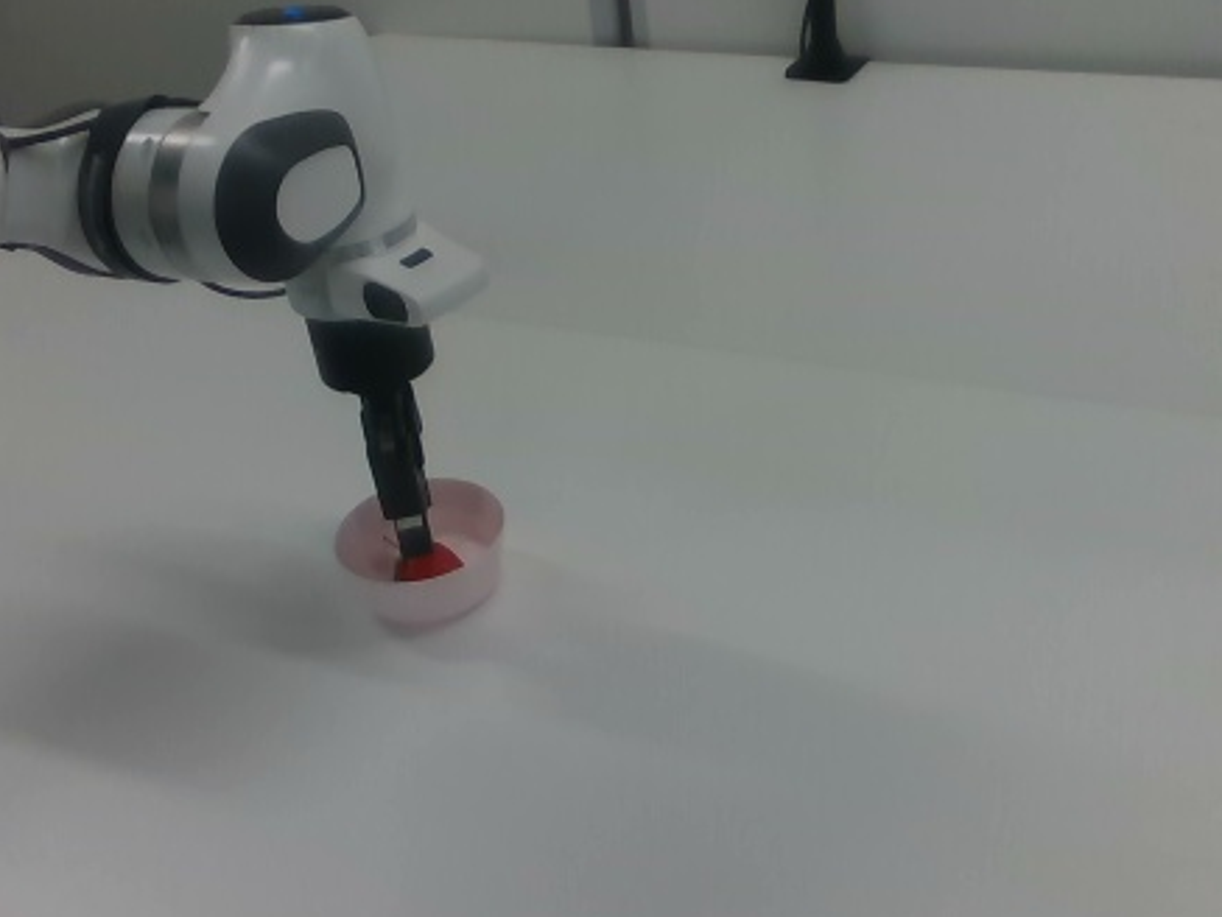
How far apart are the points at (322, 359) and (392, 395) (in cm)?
4.9
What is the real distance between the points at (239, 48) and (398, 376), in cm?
22.2
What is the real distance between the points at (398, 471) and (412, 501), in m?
0.03
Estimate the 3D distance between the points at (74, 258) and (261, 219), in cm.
13.7
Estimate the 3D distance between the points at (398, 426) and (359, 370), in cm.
4.4
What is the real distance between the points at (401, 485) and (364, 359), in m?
0.08
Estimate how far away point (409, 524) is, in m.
1.09
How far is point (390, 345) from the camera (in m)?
1.04
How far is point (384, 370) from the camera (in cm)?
104.6
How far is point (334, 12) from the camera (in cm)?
96.4
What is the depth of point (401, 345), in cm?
104.5
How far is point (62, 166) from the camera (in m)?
0.94
